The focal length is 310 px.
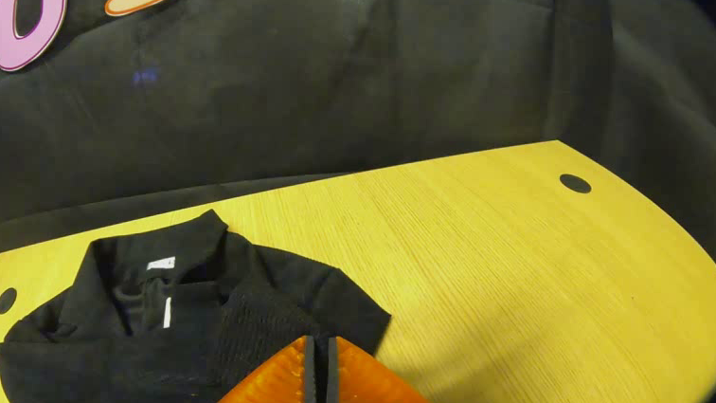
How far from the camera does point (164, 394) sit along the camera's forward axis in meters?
0.122

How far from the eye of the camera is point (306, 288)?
22.3 cm

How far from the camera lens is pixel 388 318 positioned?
0.675 ft

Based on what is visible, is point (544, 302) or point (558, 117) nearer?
point (544, 302)

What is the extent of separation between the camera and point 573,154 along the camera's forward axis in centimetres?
45.6

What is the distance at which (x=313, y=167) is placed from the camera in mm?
470

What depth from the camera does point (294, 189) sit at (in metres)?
0.369

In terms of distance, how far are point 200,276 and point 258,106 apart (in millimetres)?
295

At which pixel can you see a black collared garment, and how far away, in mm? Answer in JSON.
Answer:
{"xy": [148, 342], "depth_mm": 162}

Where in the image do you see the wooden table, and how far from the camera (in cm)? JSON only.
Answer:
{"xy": [527, 323], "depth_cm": 19.3}

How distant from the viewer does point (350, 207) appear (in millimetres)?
331

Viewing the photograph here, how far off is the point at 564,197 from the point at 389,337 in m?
0.318

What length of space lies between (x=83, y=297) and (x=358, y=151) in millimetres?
435

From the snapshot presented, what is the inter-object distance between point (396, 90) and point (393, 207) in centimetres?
23.0

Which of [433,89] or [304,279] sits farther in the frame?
[433,89]

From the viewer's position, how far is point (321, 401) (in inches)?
3.15

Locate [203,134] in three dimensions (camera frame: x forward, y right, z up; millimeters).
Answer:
(394, -227, 116)

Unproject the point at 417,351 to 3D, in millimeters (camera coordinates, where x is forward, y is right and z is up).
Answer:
(184, 44, -117)

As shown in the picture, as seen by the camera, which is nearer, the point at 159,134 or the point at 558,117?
the point at 159,134
